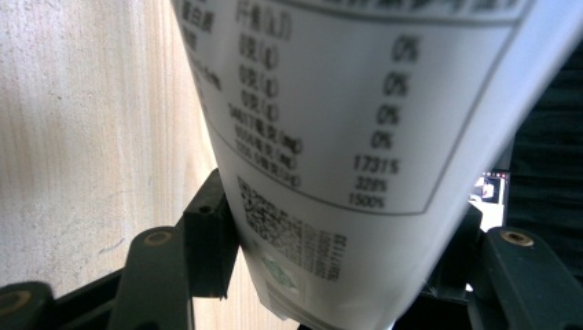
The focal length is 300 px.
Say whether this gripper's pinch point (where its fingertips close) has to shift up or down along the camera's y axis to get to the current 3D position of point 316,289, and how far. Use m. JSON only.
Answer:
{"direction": "down", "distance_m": 0.025}

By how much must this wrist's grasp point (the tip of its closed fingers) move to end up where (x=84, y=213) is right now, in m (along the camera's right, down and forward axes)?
(-0.107, 0.017, 0.028)

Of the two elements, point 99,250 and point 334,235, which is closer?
point 334,235

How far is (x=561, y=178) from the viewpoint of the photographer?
169.9 centimetres

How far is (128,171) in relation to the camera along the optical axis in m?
0.161

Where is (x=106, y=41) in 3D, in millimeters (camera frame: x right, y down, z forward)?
(-89, -59, 143)

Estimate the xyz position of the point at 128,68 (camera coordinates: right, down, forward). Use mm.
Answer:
(-85, -50, 155)

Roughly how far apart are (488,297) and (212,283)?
6.8 centimetres

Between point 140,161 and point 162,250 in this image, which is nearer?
point 162,250

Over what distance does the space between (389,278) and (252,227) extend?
34mm

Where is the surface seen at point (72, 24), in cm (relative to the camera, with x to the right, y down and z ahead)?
(-9.5, -6.1, 12.9)

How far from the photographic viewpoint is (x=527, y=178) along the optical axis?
5.721ft

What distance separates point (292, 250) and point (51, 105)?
0.123 metres

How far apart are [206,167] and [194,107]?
0.144 feet

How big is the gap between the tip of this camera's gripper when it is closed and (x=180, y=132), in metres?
0.117

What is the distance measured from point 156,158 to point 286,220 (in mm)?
139

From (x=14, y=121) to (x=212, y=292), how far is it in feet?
0.340

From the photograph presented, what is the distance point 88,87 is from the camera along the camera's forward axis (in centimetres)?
13.8

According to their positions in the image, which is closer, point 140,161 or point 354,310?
point 354,310

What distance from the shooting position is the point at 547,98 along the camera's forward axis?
1643 mm

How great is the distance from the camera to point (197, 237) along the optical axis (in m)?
0.077

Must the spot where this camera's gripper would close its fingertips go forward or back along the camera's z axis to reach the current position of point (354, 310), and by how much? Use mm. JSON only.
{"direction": "back", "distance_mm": 35}

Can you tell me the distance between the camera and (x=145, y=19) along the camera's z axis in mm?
162

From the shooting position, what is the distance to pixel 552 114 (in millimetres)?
1651

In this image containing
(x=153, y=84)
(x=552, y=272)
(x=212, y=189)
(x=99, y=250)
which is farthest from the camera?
(x=153, y=84)

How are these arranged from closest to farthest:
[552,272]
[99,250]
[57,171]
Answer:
[552,272], [57,171], [99,250]

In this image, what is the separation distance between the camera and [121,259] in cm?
16.1
